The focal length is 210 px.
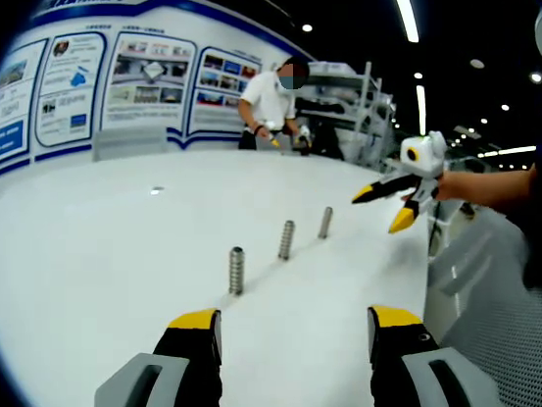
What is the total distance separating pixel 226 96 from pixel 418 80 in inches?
160.84

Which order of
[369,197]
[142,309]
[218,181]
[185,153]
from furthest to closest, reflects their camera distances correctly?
[185,153], [218,181], [369,197], [142,309]

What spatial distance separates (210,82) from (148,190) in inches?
82.46

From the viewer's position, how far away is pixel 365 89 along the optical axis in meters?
1.747

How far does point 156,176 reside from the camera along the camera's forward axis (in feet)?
1.910

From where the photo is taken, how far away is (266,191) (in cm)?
57.6

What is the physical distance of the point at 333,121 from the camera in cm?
221.7

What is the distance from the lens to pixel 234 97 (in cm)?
233.1

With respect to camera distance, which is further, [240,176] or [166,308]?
[240,176]

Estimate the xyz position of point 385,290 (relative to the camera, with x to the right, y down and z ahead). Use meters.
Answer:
(0.157, 0.121, 0.237)

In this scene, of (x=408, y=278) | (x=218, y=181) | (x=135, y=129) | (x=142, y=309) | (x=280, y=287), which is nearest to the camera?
(x=142, y=309)

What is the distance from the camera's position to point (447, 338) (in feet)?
0.448

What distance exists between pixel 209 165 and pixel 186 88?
1659 mm

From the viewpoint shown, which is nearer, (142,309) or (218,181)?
(142,309)

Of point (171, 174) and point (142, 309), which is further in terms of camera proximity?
point (171, 174)

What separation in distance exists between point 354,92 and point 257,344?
128.36 inches

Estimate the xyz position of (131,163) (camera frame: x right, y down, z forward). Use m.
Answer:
(-0.588, -0.173, 0.720)

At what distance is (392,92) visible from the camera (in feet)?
11.544

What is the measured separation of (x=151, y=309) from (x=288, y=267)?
183 mm

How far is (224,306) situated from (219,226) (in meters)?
0.178

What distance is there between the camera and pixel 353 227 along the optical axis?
429mm

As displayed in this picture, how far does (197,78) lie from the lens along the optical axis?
6.197ft

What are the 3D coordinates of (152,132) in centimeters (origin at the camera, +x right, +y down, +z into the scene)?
(-61.8, -36.6, 90.4)
